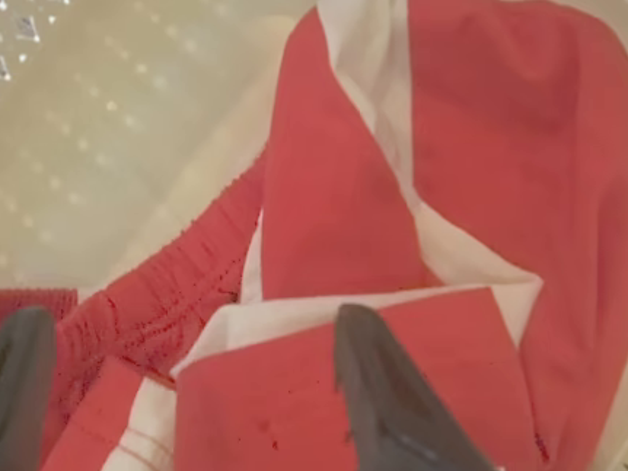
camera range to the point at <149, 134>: 18.6 cm
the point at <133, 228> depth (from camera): 18.6 cm
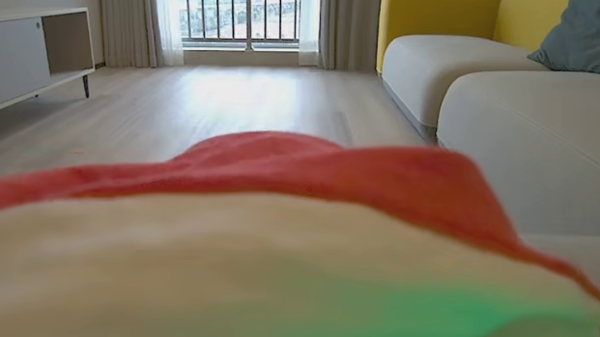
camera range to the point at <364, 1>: 336.3 cm
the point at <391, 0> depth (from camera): 265.3 cm
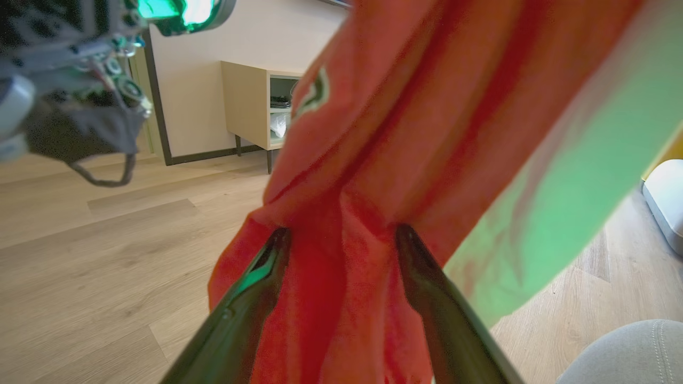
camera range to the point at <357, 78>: 8.7 cm
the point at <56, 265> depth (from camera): 70.1 cm
